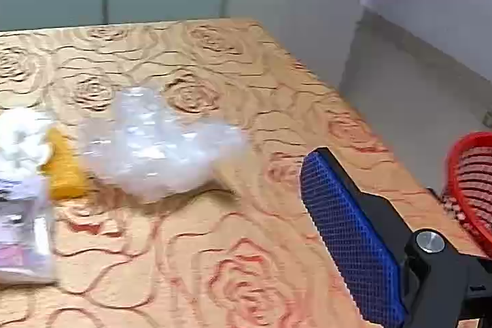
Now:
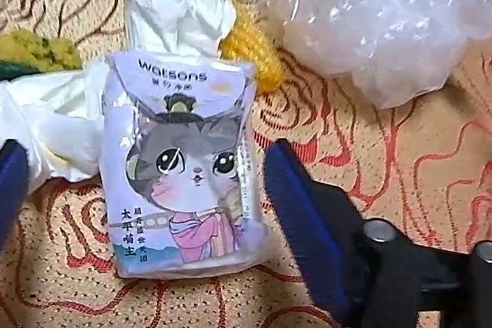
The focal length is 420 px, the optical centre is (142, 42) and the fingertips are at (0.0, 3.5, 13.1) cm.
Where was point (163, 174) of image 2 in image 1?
out of view
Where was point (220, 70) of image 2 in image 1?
[28, 179]
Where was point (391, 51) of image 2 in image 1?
[142, 169]
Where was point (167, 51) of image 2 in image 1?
[10, 170]
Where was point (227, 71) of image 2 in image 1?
[32, 180]
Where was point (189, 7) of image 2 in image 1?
[19, 148]
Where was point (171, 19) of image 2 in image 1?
[11, 153]
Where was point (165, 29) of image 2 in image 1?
[8, 159]
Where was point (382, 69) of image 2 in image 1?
[137, 180]
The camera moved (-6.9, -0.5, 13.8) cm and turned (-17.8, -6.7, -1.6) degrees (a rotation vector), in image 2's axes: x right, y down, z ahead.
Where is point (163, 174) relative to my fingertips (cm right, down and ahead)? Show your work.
Match in image 1: out of view, so can't triangulate
Depth by eye ≈ 10.9 cm
Right of the camera = (x − centre x) × depth ÷ focal length = (163 − 142) × 10.9 ÷ 420 = 0.5 cm
Down from the camera = (y − centre y) × depth ÷ focal length = (174 − 42) × 10.9 ÷ 420 = 3.4 cm
Offset = (right, down, depth) − fingertips = (0.5, 3.4, 10.9) − (0.0, 3.5, 13.1) = (0.5, -0.1, -2.2) cm
Is that point where the fingertips would close? yes
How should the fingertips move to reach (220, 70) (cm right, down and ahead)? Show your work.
Match in image 1: (28, 179)
Lens distortion: too large to triangulate
Depth by eye ≈ 13.7 cm
Right of the camera = (x − centre x) × depth ÷ focal length = (220 − 142) × 13.7 ÷ 420 = 2.5 cm
Down from the camera = (y − centre y) × depth ÷ focal length = (70 − 42) × 13.7 ÷ 420 = 0.9 cm
Offset = (right, down, depth) − fingertips = (2.5, 0.9, 13.7) − (0.0, 3.5, 13.1) = (2.5, -2.6, 0.6) cm
Is that point where the fingertips would close? no
